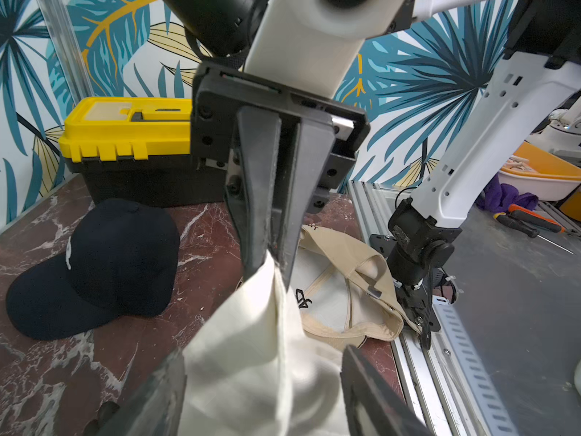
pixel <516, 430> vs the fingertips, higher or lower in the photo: lower
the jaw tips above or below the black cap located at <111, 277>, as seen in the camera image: below
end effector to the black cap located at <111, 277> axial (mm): 199
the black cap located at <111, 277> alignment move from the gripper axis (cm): left by 20.5, then down by 13.0
